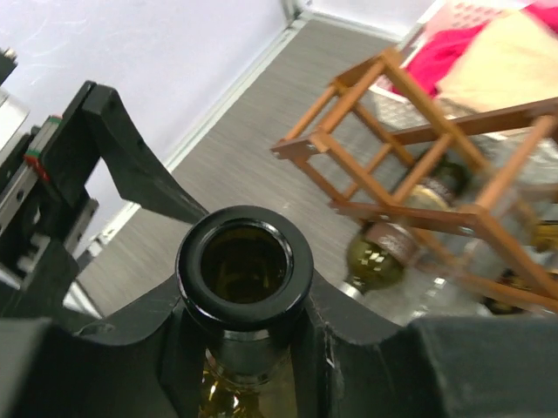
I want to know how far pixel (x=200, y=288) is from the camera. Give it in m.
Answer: 0.089
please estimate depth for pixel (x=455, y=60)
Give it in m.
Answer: 0.549
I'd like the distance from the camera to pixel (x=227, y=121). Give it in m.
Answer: 0.738
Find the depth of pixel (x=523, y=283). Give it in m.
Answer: 0.368
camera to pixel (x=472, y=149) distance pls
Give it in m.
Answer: 0.408
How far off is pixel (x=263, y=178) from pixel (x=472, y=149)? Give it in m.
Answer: 0.334
